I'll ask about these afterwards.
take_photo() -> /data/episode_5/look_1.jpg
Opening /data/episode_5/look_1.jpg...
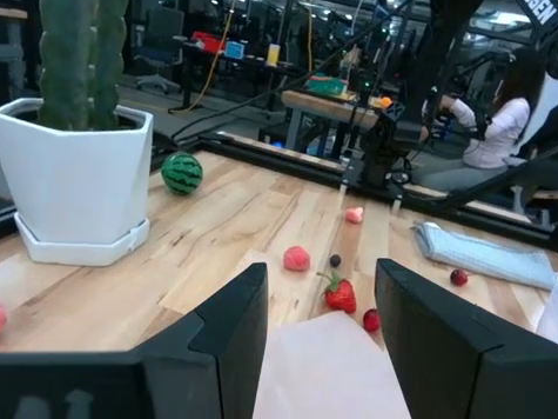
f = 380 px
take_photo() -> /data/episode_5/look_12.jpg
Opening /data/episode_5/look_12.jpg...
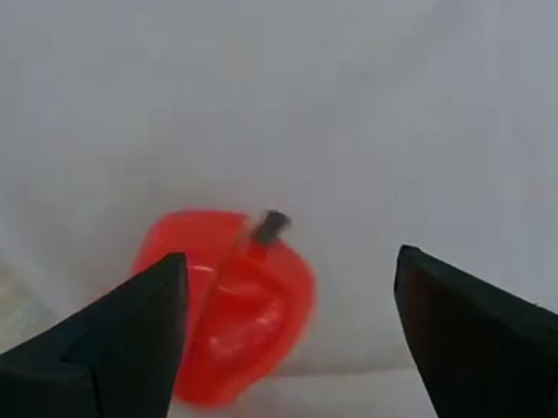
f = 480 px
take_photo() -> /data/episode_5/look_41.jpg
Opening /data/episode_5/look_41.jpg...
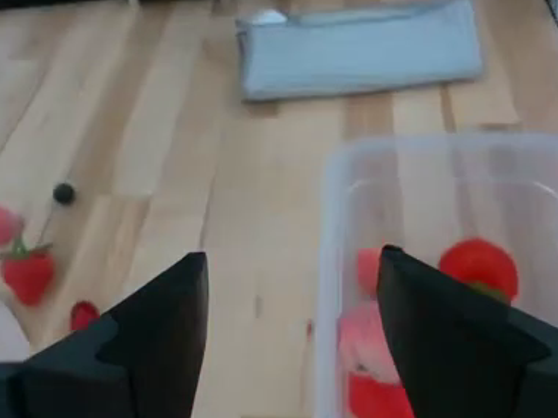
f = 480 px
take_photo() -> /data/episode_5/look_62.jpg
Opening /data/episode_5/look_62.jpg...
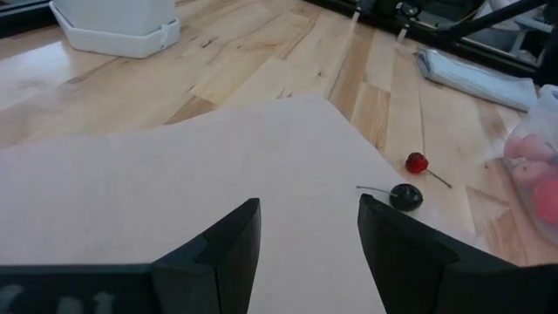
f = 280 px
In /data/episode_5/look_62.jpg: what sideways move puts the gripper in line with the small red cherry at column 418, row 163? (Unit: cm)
Close to 12.5 cm right.
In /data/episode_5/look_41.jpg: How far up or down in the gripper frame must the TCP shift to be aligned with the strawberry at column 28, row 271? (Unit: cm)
About 9.8 cm down.
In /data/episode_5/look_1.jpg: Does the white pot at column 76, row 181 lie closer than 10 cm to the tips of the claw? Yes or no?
no
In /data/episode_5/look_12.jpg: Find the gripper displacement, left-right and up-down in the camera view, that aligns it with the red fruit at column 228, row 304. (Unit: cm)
It needs 1.6 cm left and 2.7 cm down.
